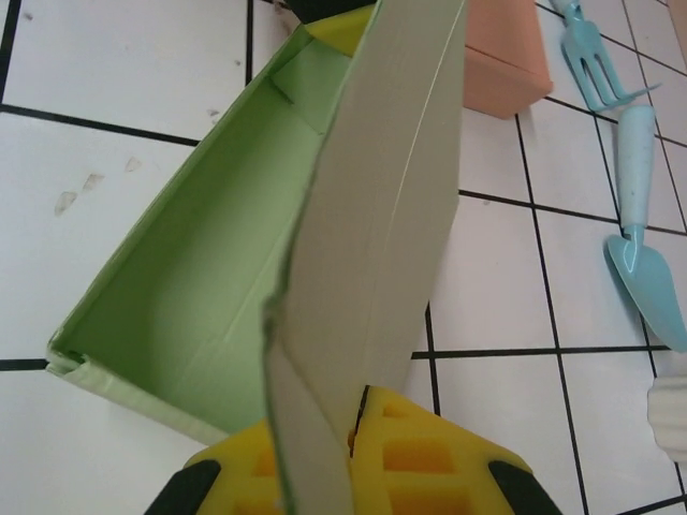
**The surface at (x=231, y=119) — depth (cm)?**
19.5 centimeters

**The surface at (x=660, y=86) — depth (cm)?**
43.6 centimeters

**The surface at (x=49, y=430) — depth (cm)?**
14.7 centimeters

**The surface at (x=626, y=439) — depth (cm)?**
27.5 centimeters

